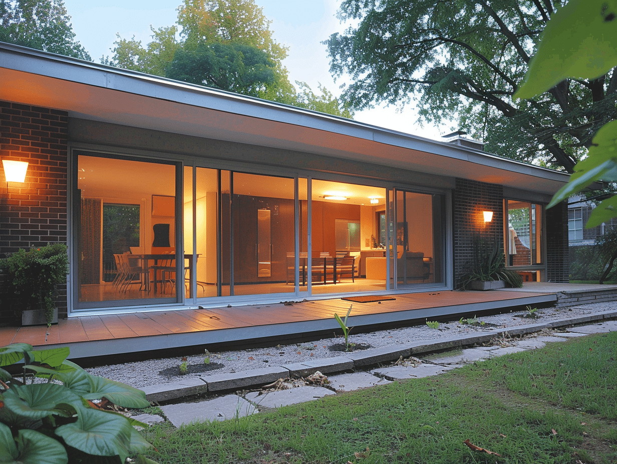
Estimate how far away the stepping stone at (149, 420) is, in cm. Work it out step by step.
Edge pixels: (130, 417), (164, 421)
Real size ≈ 19.4 cm
Apparent size = √((164 − 130)² + (421 − 417)²) = 34 px
Focal length ≈ 450 px
Depth = focal length × real size ÷ apparent size = 450 × 19.4 ÷ 34 = 256.8 cm
